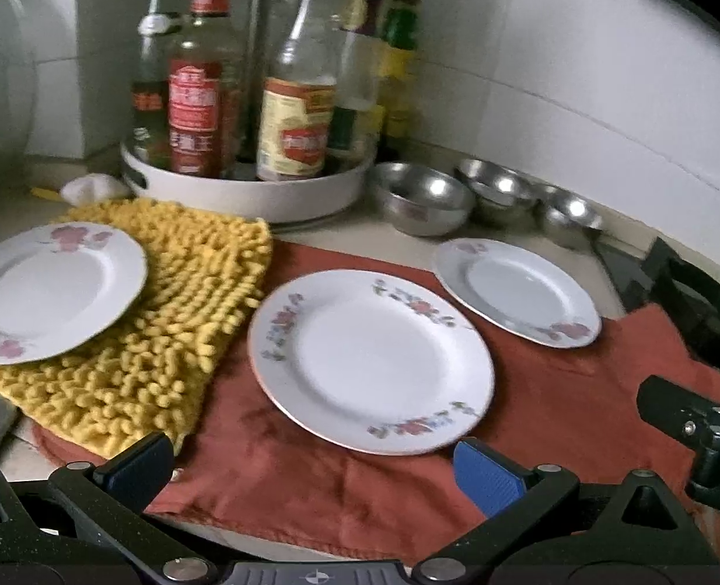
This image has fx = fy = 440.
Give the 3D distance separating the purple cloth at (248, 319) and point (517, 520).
I don't see any purple cloth in this image.
Range to the yellow chenille mat at (142, 346)?
25.8 centimetres, roughly.
Please estimate how far point (439, 521) lies from the red cloth at (376, 498).
Around 3.9 centimetres, point to point.
I'm wondering how far point (545, 162) is from point (489, 326).
It's about 37.6 centimetres.
distance from camera to point (84, 397)?
Estimated at 21.0 centimetres.
